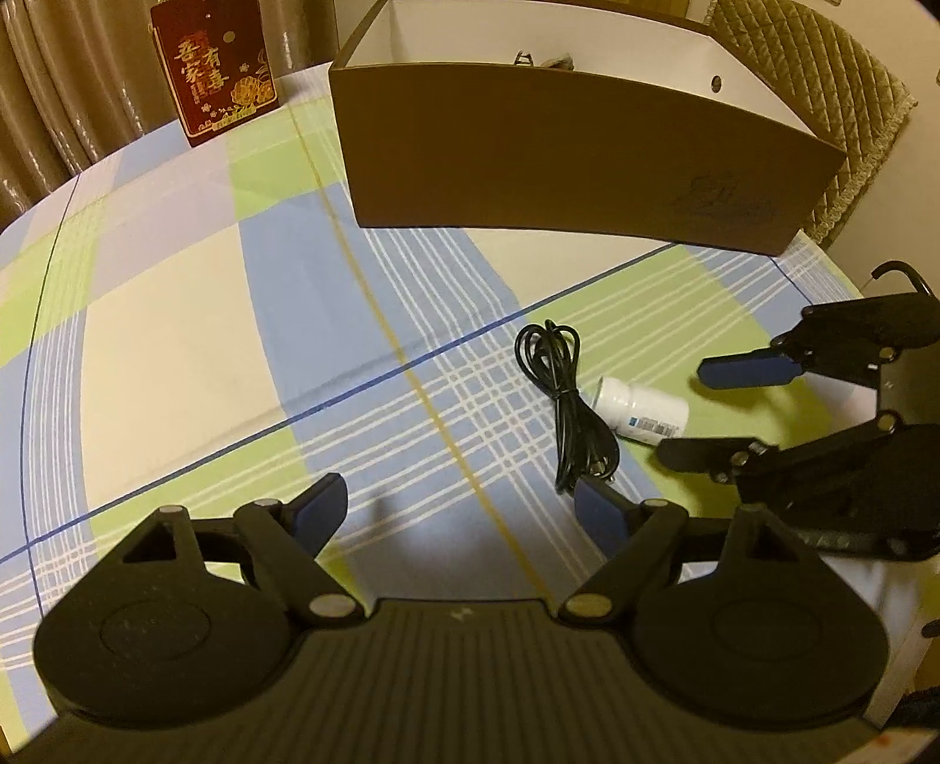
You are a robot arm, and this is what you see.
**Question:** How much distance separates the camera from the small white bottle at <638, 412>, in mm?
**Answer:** around 194 millimetres

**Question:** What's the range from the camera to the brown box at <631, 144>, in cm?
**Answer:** around 21.3 centimetres

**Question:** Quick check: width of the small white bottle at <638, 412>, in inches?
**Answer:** around 1.0 inches

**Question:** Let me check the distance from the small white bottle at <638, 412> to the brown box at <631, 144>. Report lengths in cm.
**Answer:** around 15.1 centimetres

